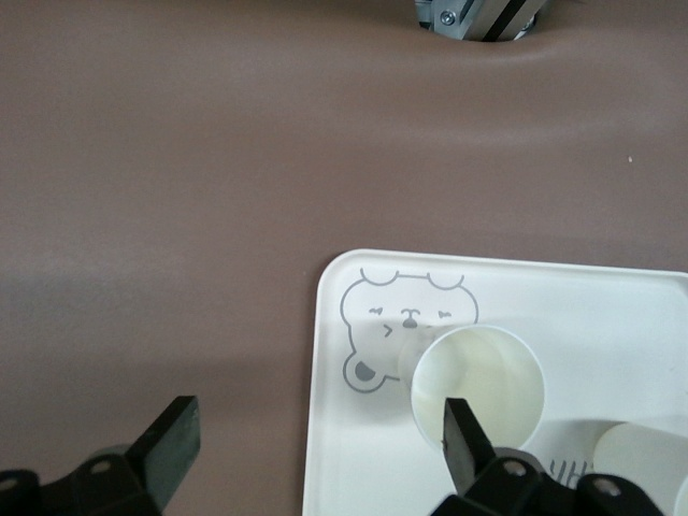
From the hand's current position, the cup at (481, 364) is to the right.
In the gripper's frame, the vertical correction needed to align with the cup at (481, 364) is 2.5 centimeters down.
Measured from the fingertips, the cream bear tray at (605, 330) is 26.1 centimeters away.
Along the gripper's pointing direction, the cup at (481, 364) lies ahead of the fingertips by 13.8 centimeters.
